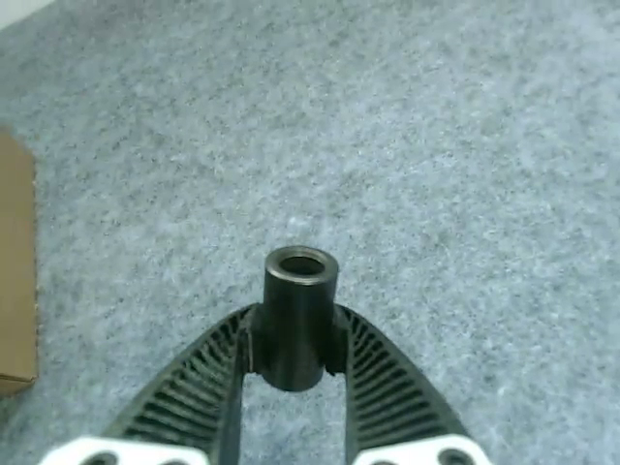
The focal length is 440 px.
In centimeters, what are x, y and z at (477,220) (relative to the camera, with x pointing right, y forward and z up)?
(6.4, 18.1, 0.5)

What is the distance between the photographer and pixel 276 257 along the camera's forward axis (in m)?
0.114

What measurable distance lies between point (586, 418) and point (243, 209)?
0.525ft

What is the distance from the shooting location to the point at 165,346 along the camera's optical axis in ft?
0.626

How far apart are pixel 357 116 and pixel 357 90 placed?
0.018 m

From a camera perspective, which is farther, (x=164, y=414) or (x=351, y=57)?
(x=351, y=57)

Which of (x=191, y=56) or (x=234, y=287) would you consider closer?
(x=234, y=287)

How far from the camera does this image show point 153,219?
0.739 ft

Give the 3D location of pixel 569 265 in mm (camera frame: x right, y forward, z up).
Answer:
(92, 164, -12)

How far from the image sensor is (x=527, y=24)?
223 mm

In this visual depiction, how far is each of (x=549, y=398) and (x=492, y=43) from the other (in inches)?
6.73

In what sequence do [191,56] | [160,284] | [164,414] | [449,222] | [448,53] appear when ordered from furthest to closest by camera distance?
1. [191,56]
2. [448,53]
3. [160,284]
4. [449,222]
5. [164,414]

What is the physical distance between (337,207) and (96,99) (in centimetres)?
19.2

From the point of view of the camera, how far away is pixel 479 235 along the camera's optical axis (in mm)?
177

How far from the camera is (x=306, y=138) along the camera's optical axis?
224 mm

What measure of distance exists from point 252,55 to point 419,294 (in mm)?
180

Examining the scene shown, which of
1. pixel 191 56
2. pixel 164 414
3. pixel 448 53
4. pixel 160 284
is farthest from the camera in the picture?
pixel 191 56

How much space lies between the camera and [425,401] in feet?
0.285

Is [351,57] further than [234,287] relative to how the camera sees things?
Yes

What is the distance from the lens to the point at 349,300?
0.178m

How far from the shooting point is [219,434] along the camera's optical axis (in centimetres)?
7.9

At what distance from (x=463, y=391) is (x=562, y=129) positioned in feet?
0.396

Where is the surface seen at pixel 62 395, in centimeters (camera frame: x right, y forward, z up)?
(-11.4, 19.3, -7.2)
